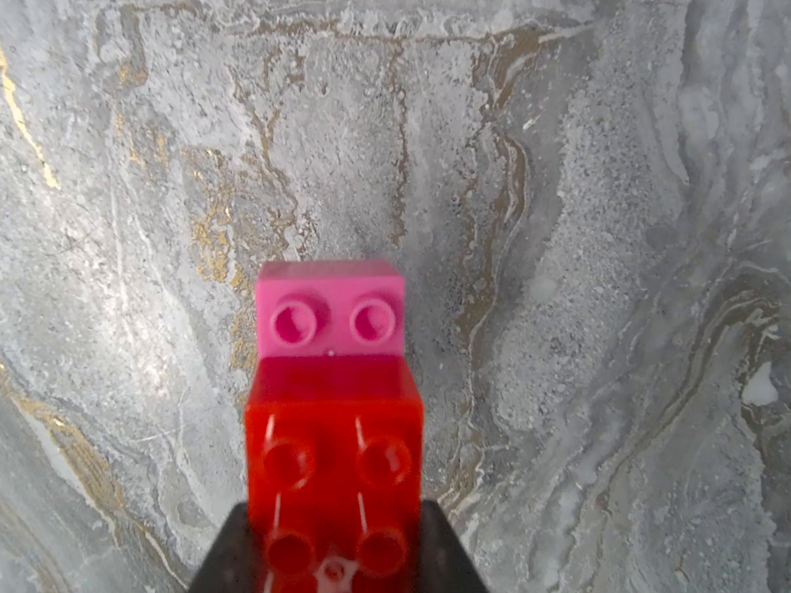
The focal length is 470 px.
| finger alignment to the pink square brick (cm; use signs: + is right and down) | (+0, -4) |
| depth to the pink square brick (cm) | 9 |
